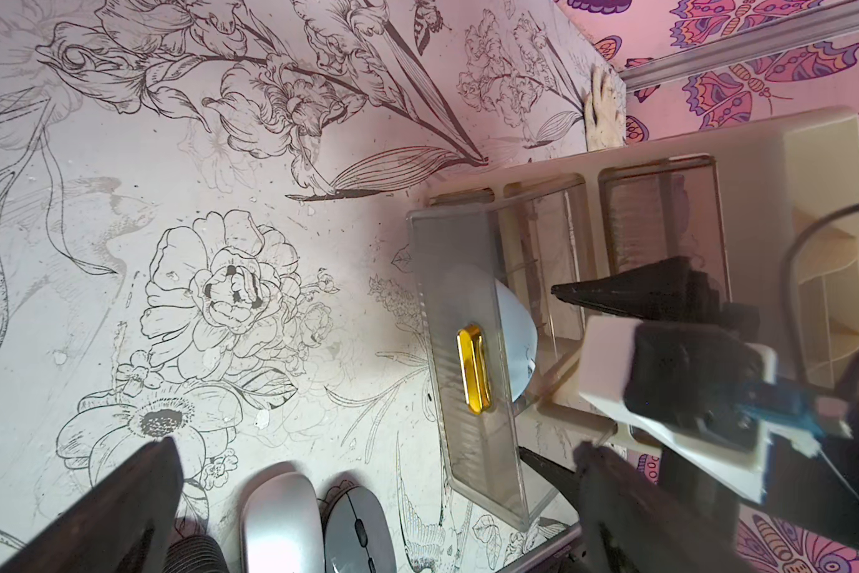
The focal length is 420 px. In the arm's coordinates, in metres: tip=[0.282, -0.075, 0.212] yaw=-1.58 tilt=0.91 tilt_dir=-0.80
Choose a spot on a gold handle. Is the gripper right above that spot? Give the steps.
Gold handle: at (476, 384)
Where the gripper would land: (145, 357)
Error right in the picture ~ 0.151 m
Error up in the picture ~ -0.018 m
Picture right, in the arm's axes = (cos(yaw), sin(yaw)) = (cos(-1.58), sin(-1.58)) = (-0.009, -1.000)
Picture up, in the arm's axes = (-sin(yaw), cos(yaw)) = (1.000, -0.009)
Move = error right * picture right + error up * picture up = 0.151 * (-0.009, -1.000) + (-0.018) * (1.000, -0.009) = (-0.019, -0.151) m
Target = tip + move = (0.282, -0.075) + (-0.019, -0.151) = (0.263, -0.226) m
Distance to move = sqrt((-0.019)**2 + (-0.151)**2) = 0.152 m
Lined up (within 0.02 m)? 0.152 >= 0.02, so no
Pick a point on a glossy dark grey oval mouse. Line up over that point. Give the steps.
Glossy dark grey oval mouse: at (359, 551)
Where the gripper would land: (145, 357)
Error right in the picture ~ 0.144 m
Error up in the picture ~ -0.144 m
Picture right, in the arm's axes = (cos(yaw), sin(yaw)) = (cos(-1.58), sin(-1.58)) = (-0.009, -1.000)
Picture up, in the arm's axes = (-sin(yaw), cos(yaw)) = (1.000, -0.009)
Move = error right * picture right + error up * picture up = 0.144 * (-0.009, -1.000) + (-0.144) * (1.000, -0.009) = (-0.145, -0.143) m
Target = tip + move = (0.282, -0.075) + (-0.145, -0.143) = (0.137, -0.218) m
Distance to move = sqrt((-0.145)**2 + (-0.143)**2) = 0.204 m
Lined up before the move (within 0.02 m)? 0.204 >= 0.02, so no
